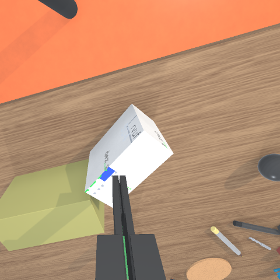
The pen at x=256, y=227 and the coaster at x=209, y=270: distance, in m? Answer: ~0.155 m.
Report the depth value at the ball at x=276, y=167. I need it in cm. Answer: ~29.3 cm.
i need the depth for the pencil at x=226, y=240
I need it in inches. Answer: ~15.8 in.
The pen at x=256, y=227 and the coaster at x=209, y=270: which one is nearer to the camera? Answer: The pen.
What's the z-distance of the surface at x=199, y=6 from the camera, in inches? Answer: ~39.7 in.
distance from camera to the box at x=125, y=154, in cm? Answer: ~18.0 cm.
